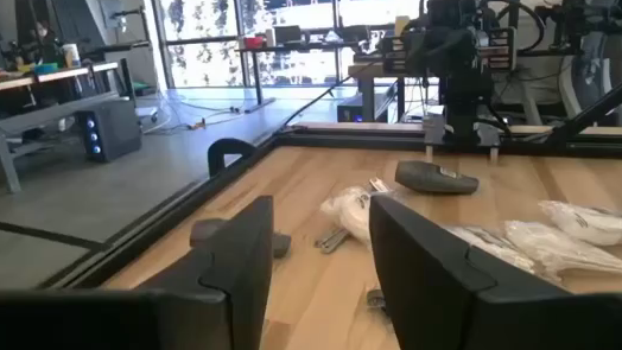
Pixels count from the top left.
The alignment correction needed for the white plastic-wrapped packet at (x=605, y=228) in the gripper frame is 30 cm to the right and 15 cm down.
From where the picture was taken, the white plastic-wrapped packet at (x=605, y=228) is about 38 cm away.
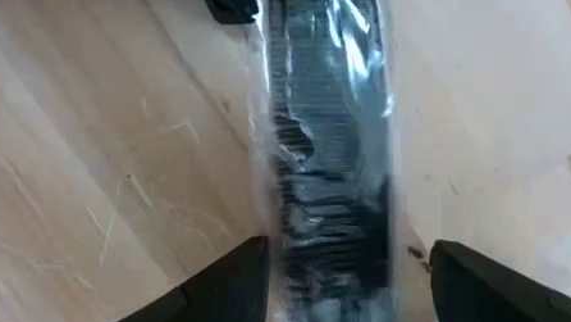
The alignment correction needed for the black comb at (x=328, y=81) in the gripper frame is 1 cm to the left and 4 cm up.
From where the picture was taken, the black comb is about 8 cm away.
